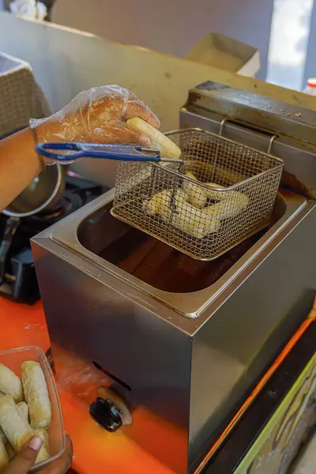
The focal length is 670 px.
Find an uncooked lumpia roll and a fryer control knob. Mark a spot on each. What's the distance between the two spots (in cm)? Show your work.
Uncooked lumpia roll: at (36, 394), depth ≈ 83.2 cm
Fryer control knob: at (106, 414), depth ≈ 90.7 cm
Gap across the image ≈ 9.2 cm
Depth gap = 90.7 − 83.2 = 7.5 cm
Straight-line distance = √(gap across the image² + depth gap²) = √(9.2² + 7.5²) = 11.9 cm
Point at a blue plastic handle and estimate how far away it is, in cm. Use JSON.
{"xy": [95, 152], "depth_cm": 77.2}
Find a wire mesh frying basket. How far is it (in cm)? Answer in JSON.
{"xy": [201, 193], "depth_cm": 85.9}
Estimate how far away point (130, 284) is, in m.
0.813
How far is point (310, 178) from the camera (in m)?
0.944
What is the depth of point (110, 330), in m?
0.838
